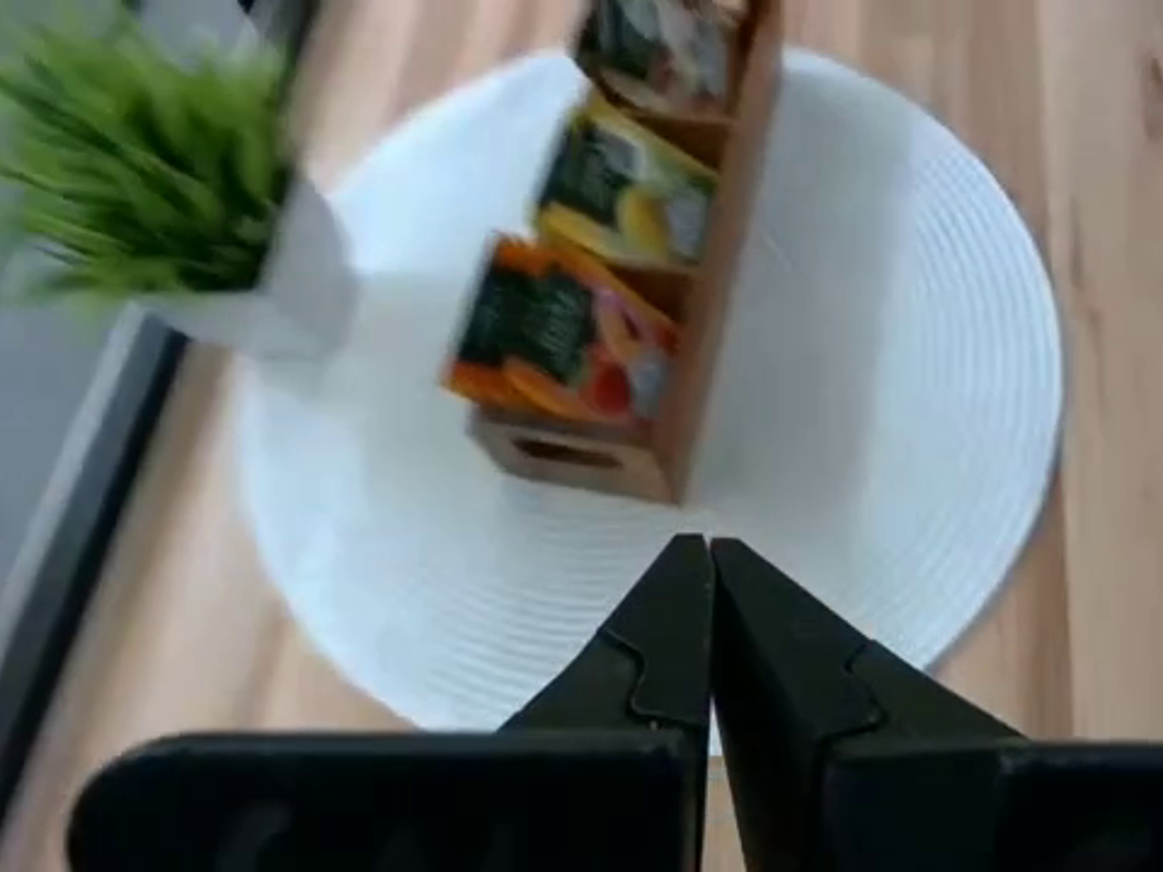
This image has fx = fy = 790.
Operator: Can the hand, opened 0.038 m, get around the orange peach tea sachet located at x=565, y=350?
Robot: No.
